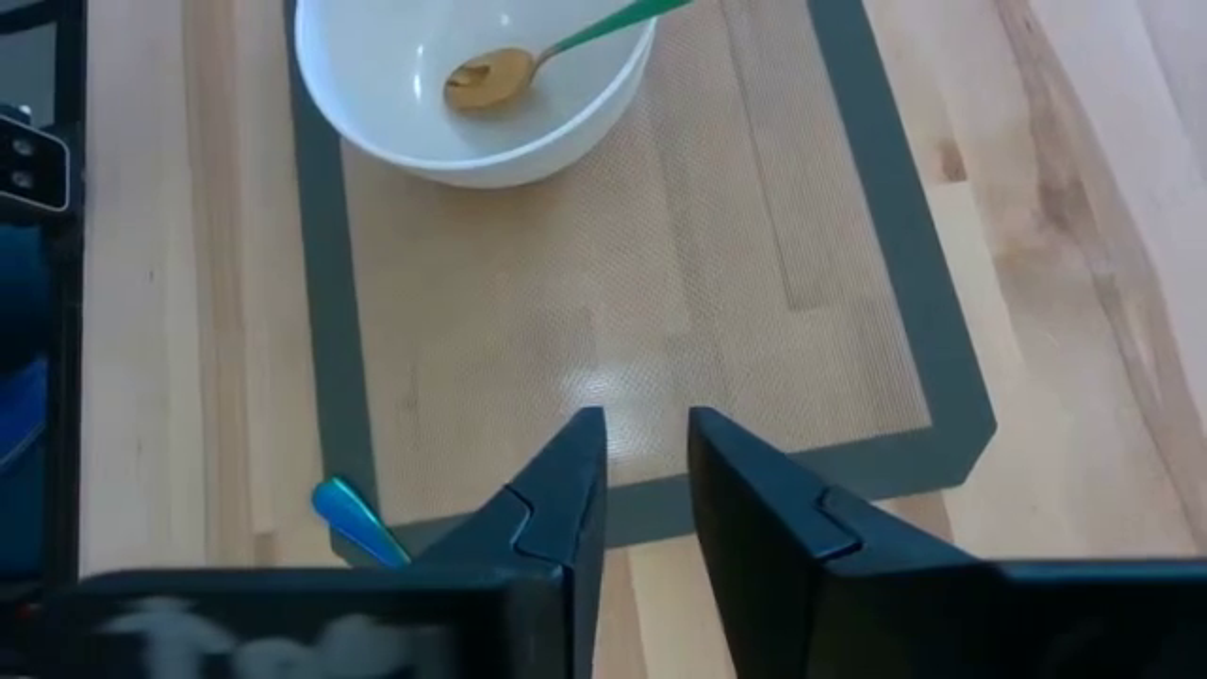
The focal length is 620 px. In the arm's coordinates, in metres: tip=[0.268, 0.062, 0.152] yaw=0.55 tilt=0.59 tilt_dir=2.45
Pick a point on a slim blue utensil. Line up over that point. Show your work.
Slim blue utensil: at (336, 500)
Going straight down, the gripper lands at: (705, 452)
Offset right in the image ≈ -0.169 m
Offset up in the image ≈ -0.023 m
Image right, in the arm's axes = (cos(yaw), sin(yaw)) = (cos(0.55), sin(0.55)) = (0.853, 0.523)
Image up, in the arm's axes = (-sin(yaw), cos(yaw)) = (-0.523, 0.853)
Move = offset right · image right + offset up · image up = -0.169 · (0.853, 0.523) + (-0.023) · (-0.523, 0.853) = (-0.132, -0.108) m
Goal = tip + move = (0.268, 0.062) + (-0.132, -0.108) = (0.136, -0.046) m
Length of the move = √((-0.132)² + (-0.108)²) = 0.171 m
Lined up to begin with (within 0.02 m)? 0.171 ≥ 0.02, so no
